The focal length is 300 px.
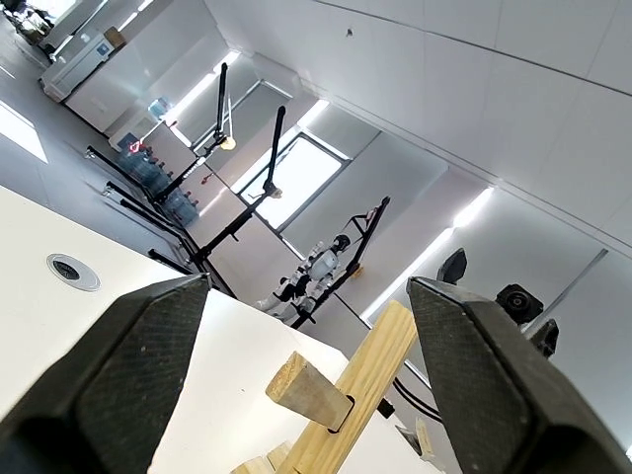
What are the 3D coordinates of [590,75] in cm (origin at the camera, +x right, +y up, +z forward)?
(146.4, 97.8, 157.6)

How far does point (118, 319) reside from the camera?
2.46 inches

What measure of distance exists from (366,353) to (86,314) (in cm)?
28.6

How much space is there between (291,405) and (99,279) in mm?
331

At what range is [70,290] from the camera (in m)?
0.32

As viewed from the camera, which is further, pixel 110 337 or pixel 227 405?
pixel 227 405

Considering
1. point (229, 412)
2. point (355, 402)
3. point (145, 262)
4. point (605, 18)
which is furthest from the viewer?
point (605, 18)

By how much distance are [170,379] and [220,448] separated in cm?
28.8

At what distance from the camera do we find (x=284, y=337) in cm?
84.0

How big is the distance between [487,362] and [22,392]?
276mm

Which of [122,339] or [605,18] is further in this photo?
[605,18]

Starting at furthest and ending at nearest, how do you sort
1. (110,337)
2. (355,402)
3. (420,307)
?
(355,402)
(420,307)
(110,337)

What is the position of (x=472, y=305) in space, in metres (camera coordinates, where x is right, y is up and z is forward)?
(0.036, -0.011, 0.068)

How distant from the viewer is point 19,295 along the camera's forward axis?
0.26 m

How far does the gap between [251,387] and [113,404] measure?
444 millimetres

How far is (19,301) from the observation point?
252 mm

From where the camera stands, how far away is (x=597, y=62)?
1.50 metres

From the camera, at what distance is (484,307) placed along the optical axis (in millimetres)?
68

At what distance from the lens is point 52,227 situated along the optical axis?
0.38 metres

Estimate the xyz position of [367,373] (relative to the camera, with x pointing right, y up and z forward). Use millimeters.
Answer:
(39, -86, 223)

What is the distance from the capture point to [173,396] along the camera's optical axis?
0.256 feet

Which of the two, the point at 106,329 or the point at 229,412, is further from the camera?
the point at 229,412

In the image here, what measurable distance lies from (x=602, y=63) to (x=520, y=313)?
2030 millimetres
